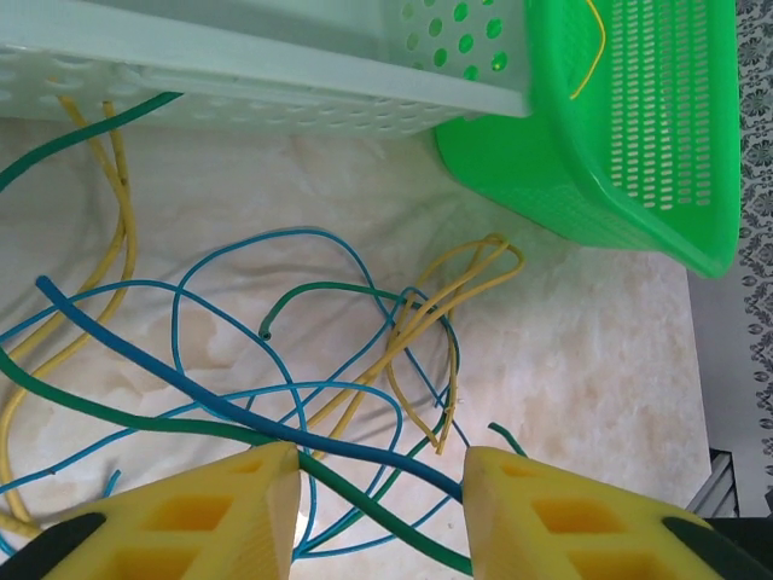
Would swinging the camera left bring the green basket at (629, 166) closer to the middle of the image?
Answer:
No.
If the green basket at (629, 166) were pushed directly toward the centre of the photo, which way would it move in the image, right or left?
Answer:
Left.
